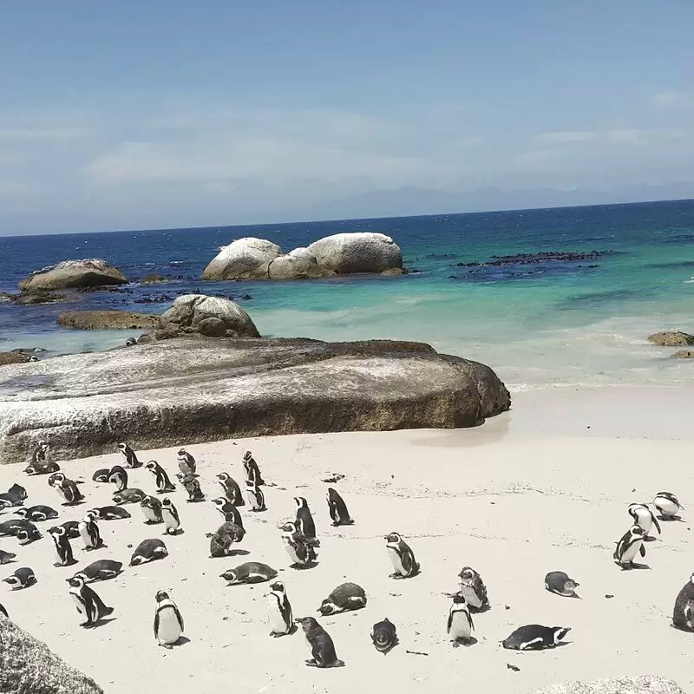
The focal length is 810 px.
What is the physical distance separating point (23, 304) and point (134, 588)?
103 feet

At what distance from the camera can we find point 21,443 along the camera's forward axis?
11.1 meters

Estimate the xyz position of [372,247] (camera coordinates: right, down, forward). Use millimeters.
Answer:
(1412, -5480, 44906)

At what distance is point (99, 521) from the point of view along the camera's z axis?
28.8ft

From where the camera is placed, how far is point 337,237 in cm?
4538

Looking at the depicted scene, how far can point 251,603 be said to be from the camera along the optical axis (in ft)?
22.1

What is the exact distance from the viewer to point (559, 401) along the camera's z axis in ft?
49.0

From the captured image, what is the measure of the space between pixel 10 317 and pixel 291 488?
82.6ft

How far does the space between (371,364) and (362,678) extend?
26.2 feet

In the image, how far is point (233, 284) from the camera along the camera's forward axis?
42.3 m

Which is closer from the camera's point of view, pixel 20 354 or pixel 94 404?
pixel 94 404

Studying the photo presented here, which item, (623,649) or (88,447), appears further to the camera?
(88,447)

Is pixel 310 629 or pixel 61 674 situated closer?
pixel 61 674

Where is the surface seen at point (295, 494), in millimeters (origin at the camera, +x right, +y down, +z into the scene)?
(-621, 1768, 9789)

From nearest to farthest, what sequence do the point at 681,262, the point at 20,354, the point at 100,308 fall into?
the point at 20,354 < the point at 100,308 < the point at 681,262

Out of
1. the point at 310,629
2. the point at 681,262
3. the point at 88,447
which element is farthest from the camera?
the point at 681,262

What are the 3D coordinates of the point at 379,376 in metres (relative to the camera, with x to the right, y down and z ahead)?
(0.51, 0.47, 12.88)

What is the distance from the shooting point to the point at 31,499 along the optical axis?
9688mm

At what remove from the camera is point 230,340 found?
1571cm

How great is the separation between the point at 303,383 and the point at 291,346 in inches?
109

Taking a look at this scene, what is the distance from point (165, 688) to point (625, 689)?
122 inches

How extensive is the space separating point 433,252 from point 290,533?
60956 mm

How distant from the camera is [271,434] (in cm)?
1211
